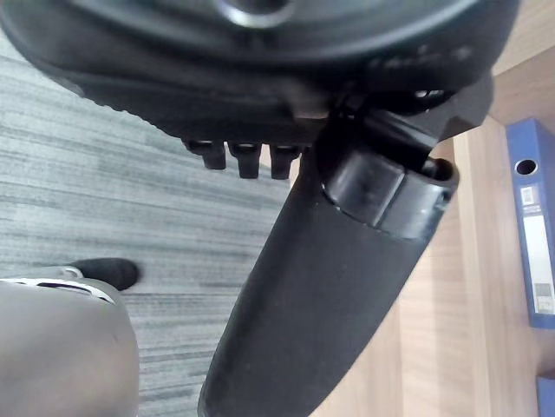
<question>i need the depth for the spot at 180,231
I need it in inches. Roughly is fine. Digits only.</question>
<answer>23</answer>
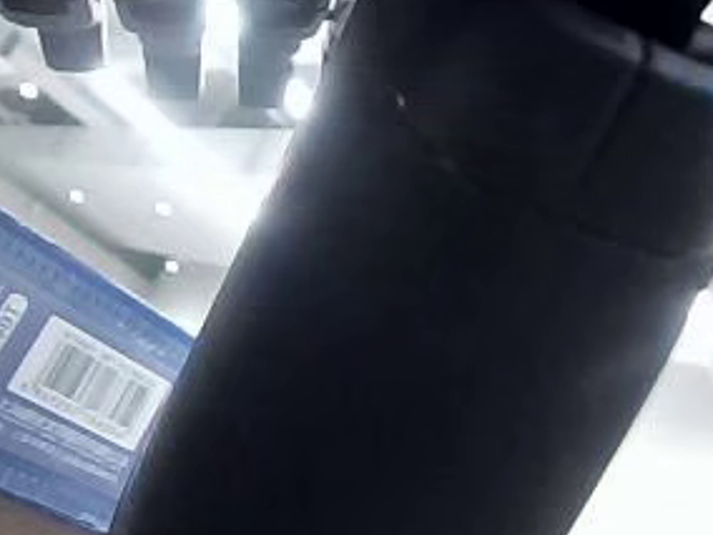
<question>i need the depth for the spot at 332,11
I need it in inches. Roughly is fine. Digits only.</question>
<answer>5</answer>
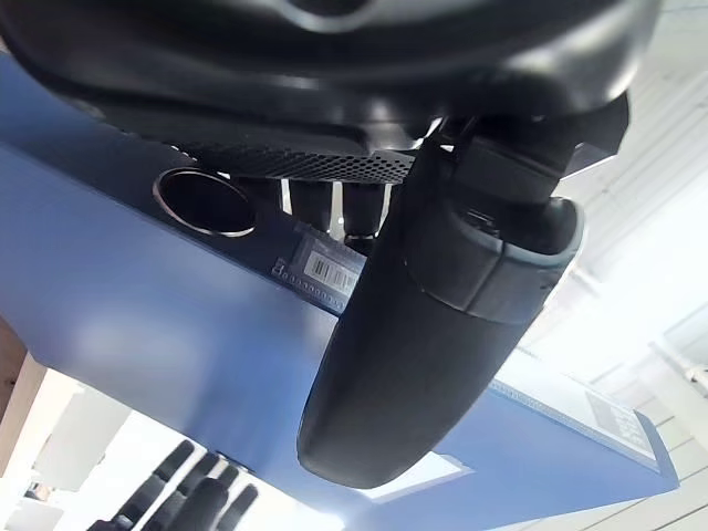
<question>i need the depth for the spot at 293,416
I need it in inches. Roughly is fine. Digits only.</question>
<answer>6</answer>
